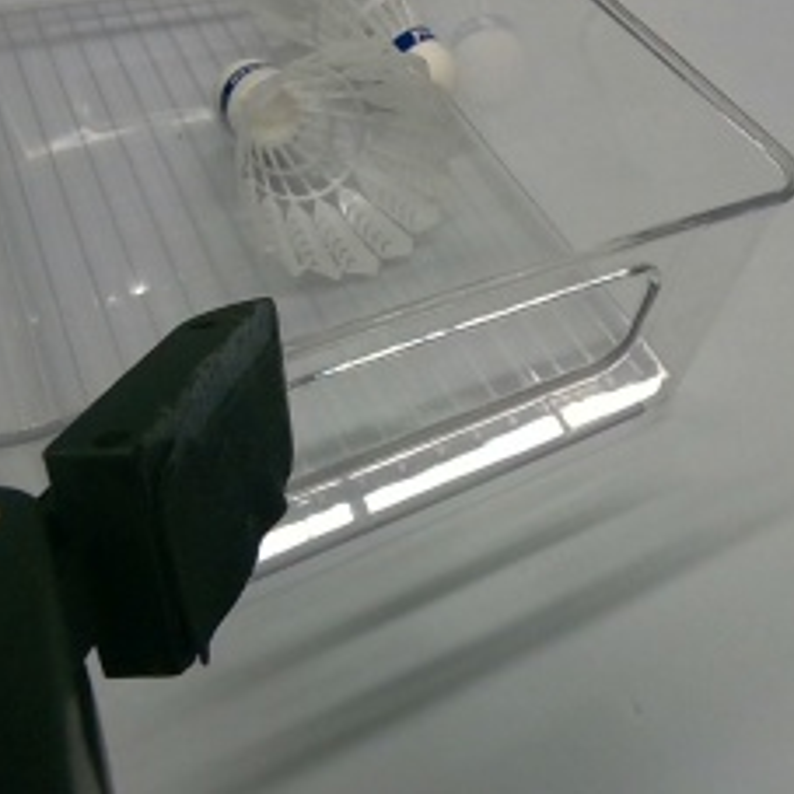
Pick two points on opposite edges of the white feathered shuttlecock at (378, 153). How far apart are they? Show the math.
Real size: about 6.9 cm
Edge pixels: (238, 181), (455, 139)
Size in the image = sqrt((455 - 238)^2 + (181 - 139)^2) = 221 px
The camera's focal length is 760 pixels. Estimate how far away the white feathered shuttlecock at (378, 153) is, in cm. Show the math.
Distance from the camera = focal length * real size / size in the image = 760 * 6.9 / 221 = 23.7 cm
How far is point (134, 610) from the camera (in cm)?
7.4
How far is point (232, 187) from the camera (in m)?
0.240
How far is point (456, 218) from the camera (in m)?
0.245
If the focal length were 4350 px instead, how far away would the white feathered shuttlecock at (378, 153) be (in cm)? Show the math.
Distance from the camera = focal length * real size / size in the image = 4350 * 6.9 / 221 = 135.8 cm
